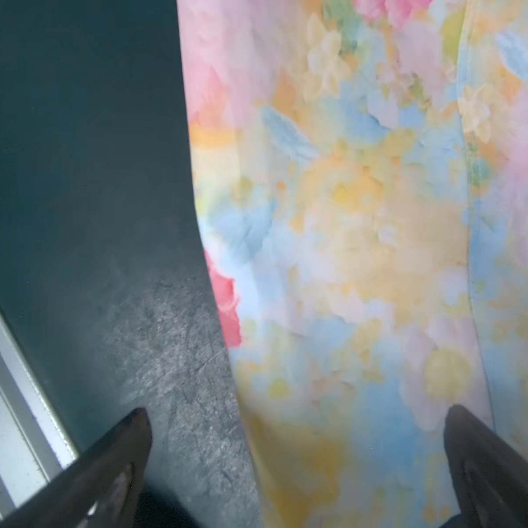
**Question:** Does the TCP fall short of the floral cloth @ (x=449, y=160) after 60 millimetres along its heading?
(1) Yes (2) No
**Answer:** 1

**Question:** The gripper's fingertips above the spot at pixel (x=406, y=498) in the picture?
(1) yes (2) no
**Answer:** 1

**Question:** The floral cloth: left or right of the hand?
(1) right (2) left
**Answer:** 1

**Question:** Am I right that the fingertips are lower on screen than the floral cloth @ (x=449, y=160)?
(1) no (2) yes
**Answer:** 2

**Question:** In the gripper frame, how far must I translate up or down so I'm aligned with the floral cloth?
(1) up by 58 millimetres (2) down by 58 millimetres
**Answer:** 1

